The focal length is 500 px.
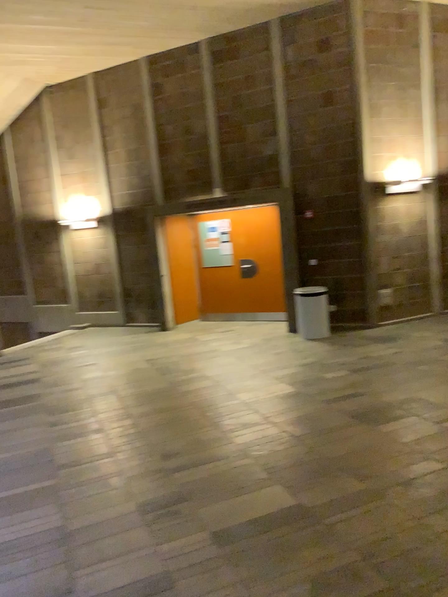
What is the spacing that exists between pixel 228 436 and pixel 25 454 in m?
1.67

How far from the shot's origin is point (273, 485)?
3.25 metres

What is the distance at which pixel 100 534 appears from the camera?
2898mm

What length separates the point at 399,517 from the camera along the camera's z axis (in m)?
2.77

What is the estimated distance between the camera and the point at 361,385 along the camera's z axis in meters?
4.95

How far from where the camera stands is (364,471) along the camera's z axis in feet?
10.9

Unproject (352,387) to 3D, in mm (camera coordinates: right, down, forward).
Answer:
(1284, 945, 4918)

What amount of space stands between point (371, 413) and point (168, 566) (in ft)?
7.65

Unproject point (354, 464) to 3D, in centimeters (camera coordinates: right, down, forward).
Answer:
(91, 119, 342)

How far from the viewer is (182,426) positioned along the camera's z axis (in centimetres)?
439

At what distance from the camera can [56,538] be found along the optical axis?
290 centimetres

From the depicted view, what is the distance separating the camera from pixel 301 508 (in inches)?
116

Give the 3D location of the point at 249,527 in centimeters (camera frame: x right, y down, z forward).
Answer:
(15, 134, 283)

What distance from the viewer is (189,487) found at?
3.32 metres
